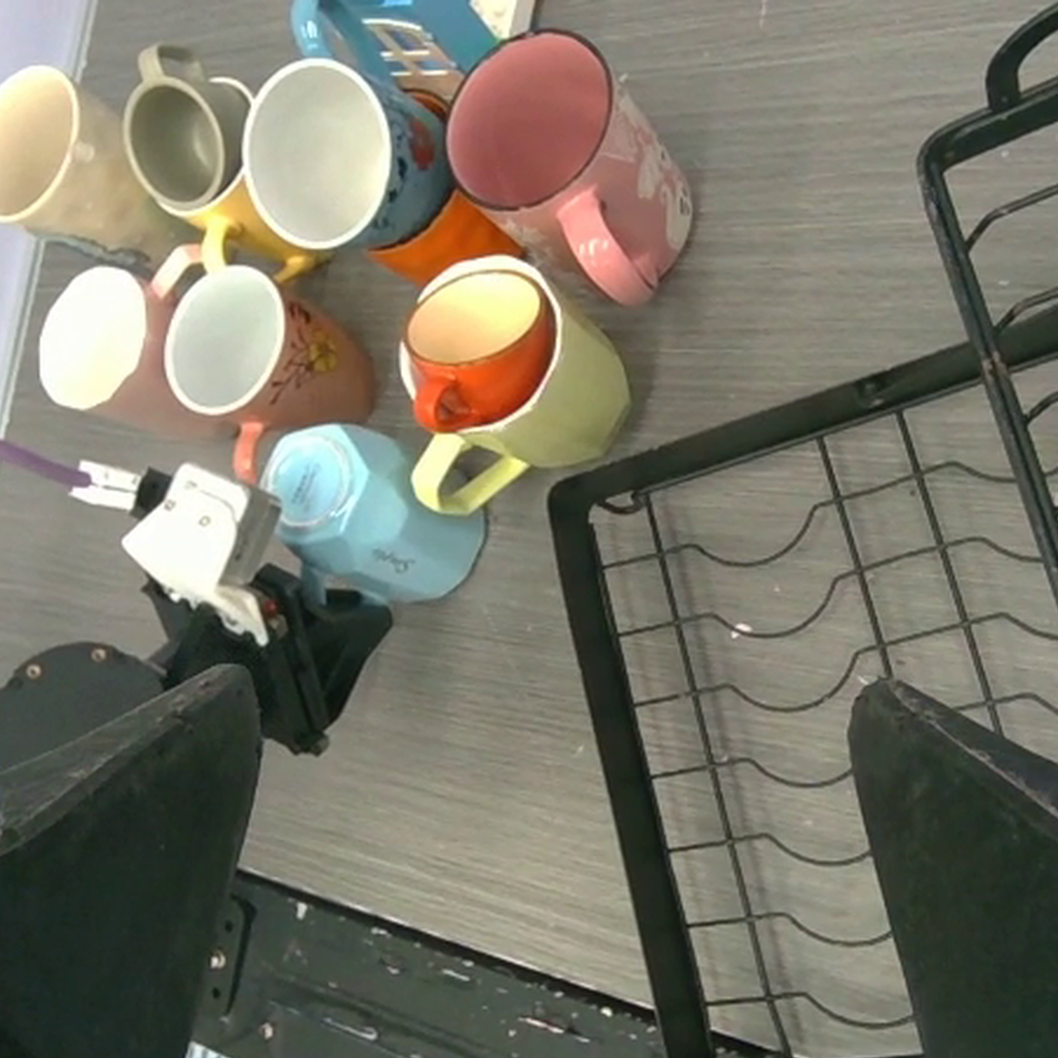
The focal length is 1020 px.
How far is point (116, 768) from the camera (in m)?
0.103
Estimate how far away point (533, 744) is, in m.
0.543
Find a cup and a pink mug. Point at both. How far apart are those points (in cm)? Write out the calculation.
Cup: pixel (48, 177), depth ≈ 60.5 cm
Pink mug: pixel (566, 170), depth ≈ 44.3 cm
Offset across the image ≈ 31.8 cm
Depth offset = 60.5 - 44.3 = 16.2 cm
Distance = √(offset across the image² + depth offset²) = √(31.8² + 16.2²) = 35.7 cm
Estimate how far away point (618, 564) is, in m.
0.511
